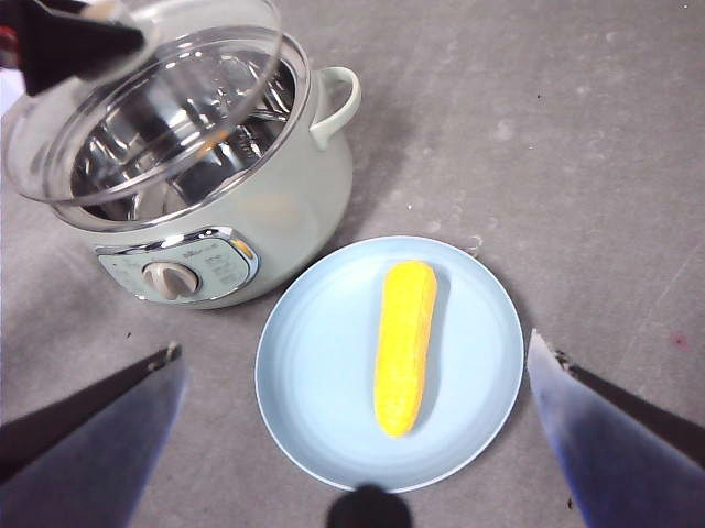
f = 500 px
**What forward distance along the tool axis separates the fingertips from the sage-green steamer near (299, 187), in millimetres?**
260 millimetres.

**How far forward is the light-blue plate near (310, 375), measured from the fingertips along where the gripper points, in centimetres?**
21.4 centimetres.

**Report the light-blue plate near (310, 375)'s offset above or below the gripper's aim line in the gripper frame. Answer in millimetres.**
Down by 151 millimetres.

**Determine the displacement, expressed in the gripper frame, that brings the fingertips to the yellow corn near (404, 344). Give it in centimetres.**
Right by 3.1 centimetres, down by 10.9 centimetres, forward by 19.1 centimetres.

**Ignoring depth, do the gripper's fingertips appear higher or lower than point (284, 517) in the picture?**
Higher.

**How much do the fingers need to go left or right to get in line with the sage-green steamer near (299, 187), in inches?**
Left by 1.8 inches.

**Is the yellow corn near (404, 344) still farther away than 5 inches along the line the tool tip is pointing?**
Yes.

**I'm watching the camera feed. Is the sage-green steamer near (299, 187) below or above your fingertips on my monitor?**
Above.

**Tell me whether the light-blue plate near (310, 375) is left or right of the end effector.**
Left.

